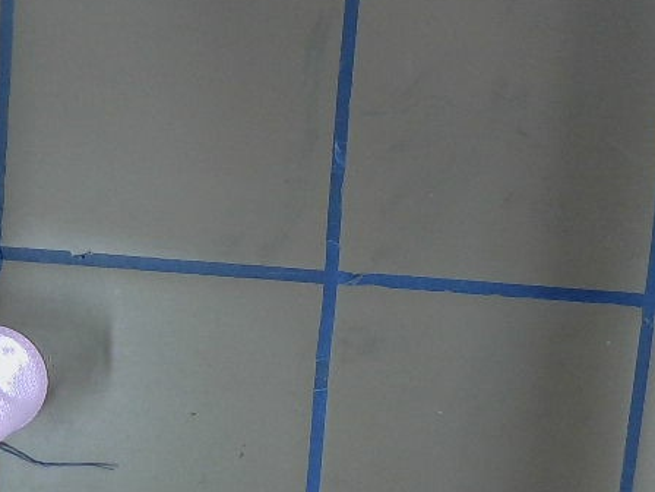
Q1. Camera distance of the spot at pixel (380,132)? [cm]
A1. That's 49.9 centimeters.

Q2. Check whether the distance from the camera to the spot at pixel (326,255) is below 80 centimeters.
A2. yes

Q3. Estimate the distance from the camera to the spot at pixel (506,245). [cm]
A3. The depth is 50.7 centimeters.

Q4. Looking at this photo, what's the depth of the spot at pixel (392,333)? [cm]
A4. Around 50.5 centimeters.

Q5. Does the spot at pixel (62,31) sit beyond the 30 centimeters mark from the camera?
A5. yes

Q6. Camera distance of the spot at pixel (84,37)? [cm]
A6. I'd say 48.5 centimeters.

